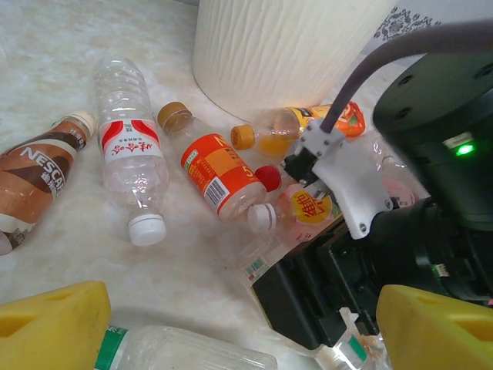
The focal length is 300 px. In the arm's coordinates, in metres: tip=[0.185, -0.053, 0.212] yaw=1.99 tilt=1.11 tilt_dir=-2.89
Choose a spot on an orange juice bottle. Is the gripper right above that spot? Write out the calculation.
Orange juice bottle: at (229, 186)
Where the gripper would land: (166, 364)
Offset right in the picture ≈ 0.035 m
Offset up in the picture ≈ 0.152 m
Picture right, in the arm's axes = (cos(yaw), sin(yaw)) = (cos(1.99), sin(1.99)) = (-0.407, 0.913)
Picture up, in the arm's axes = (-sin(yaw), cos(yaw)) = (-0.913, -0.407)
Move = offset right × picture right + offset up × picture up = 0.035 × (-0.407, 0.913) + 0.152 × (-0.913, -0.407) = (-0.153, -0.030) m
Goal = tip + move = (0.185, -0.053) + (-0.153, -0.030) = (0.032, -0.083) m
Distance to move = √((-0.153)² + (-0.030)²) = 0.156 m
Lined up (within 0.02 m)? 0.156 ≥ 0.02, so no
